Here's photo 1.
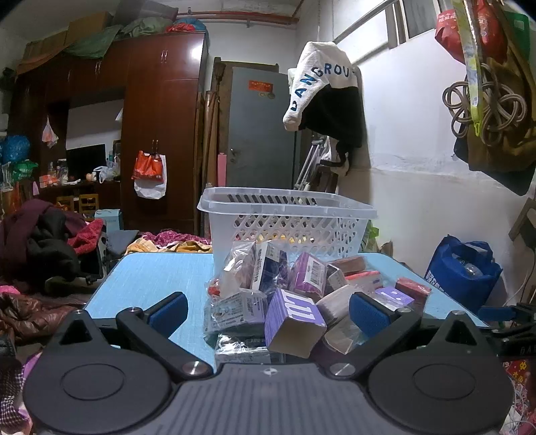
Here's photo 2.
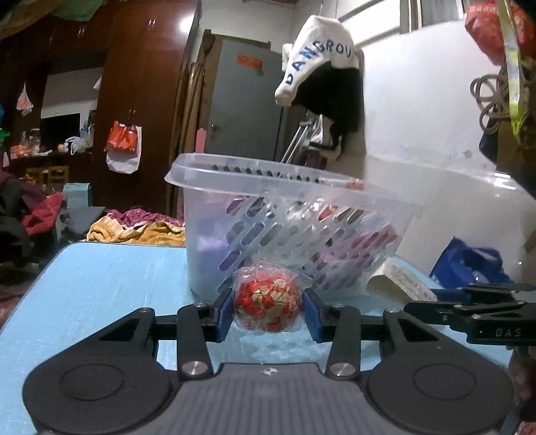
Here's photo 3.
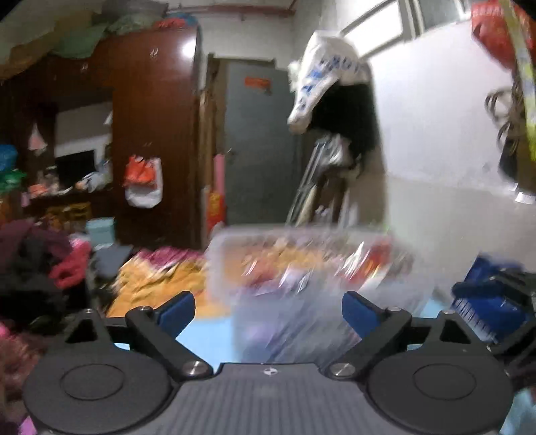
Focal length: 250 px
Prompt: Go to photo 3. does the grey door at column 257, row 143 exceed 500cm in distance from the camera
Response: No

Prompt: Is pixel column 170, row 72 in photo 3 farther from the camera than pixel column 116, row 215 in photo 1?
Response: No

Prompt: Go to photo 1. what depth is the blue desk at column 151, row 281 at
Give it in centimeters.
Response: ~36cm

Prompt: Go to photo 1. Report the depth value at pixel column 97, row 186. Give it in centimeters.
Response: ~212cm

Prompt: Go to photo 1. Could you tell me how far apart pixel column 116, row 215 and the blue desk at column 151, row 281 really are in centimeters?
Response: ~220cm

